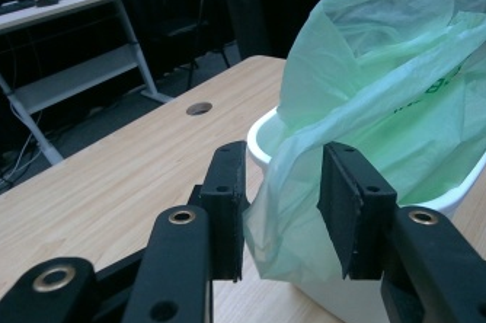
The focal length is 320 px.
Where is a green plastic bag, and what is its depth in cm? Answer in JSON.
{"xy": [395, 80], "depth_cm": 12.3}
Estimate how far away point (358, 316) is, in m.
0.230
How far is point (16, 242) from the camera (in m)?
0.381
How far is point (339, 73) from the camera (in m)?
0.153
